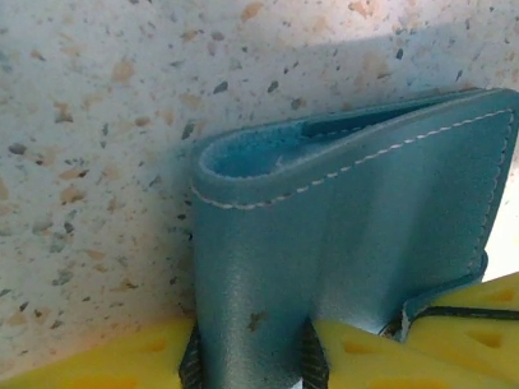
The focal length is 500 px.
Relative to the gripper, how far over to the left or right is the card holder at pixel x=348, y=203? The TCP must translate sideways to align with the card holder at pixel x=348, y=203, by 15 mm right.
